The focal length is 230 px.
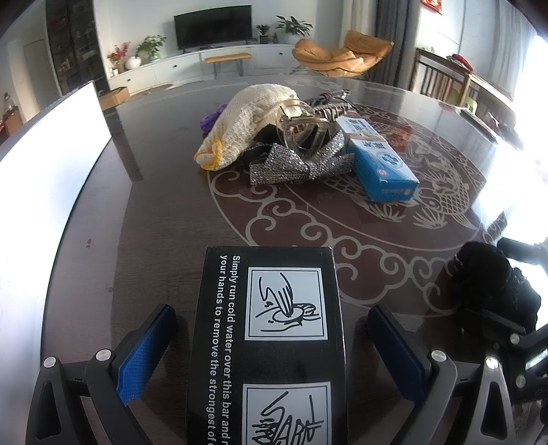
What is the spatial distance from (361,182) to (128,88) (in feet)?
9.637

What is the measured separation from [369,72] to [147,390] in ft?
10.054

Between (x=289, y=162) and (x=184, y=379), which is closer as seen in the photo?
(x=184, y=379)

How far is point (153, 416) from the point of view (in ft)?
0.248

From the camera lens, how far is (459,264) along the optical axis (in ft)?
0.465

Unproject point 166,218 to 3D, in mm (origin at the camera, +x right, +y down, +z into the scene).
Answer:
(-86, -4, 168)

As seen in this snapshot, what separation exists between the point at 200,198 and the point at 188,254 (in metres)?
0.055

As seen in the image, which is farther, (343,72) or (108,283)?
(343,72)

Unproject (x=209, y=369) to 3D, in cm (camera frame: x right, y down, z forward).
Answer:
(-2.5, 5.7, 7.3)

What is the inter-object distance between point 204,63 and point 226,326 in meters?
2.822

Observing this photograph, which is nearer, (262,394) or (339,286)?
(262,394)

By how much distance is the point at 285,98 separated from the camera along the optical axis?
0.178 m

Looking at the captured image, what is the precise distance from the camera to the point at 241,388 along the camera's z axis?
0.068 meters

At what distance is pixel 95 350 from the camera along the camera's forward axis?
9.5cm

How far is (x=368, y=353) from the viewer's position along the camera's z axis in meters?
0.105

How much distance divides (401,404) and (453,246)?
0.139m

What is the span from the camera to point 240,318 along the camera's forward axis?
8.8 cm

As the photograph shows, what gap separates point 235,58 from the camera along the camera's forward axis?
1.939 meters

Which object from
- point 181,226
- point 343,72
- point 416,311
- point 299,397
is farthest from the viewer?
point 343,72

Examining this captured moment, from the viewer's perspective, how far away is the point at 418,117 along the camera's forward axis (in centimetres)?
36.1

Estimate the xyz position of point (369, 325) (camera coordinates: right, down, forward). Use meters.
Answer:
(0.054, 0.056, 0.110)

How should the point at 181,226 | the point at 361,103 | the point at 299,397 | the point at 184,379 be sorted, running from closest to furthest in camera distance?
the point at 299,397, the point at 184,379, the point at 181,226, the point at 361,103

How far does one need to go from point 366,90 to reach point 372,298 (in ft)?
1.640
